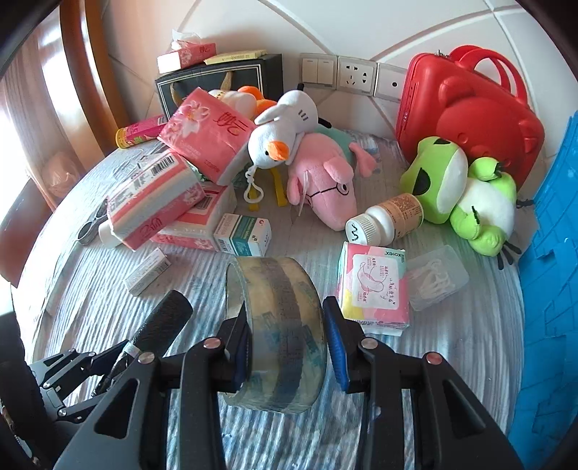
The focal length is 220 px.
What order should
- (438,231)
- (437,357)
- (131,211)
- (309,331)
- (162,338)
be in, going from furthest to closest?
(438,231)
(131,211)
(162,338)
(309,331)
(437,357)

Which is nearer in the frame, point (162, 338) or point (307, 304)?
point (307, 304)

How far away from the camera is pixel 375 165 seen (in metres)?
0.299

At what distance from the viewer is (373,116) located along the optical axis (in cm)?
42.5

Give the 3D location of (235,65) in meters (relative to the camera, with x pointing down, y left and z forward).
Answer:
(-0.336, 0.099, 0.304)

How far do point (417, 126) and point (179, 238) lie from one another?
406 millimetres

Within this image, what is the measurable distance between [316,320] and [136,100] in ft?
2.897

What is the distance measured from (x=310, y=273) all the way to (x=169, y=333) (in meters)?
0.169

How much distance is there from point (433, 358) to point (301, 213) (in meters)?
0.265

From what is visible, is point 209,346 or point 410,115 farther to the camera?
point 410,115

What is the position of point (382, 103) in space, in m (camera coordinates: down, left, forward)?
(-0.318, -0.211, 0.391)

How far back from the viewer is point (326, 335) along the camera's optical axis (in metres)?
0.097

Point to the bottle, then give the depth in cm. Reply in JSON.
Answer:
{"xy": [387, 218], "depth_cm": 23.8}

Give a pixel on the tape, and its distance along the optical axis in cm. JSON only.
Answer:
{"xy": [278, 325], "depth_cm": 9.2}

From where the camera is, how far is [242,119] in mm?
223

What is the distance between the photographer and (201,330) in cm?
22.1

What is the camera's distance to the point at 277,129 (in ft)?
0.679

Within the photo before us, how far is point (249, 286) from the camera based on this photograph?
0.102 meters

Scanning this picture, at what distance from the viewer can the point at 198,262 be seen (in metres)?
0.271
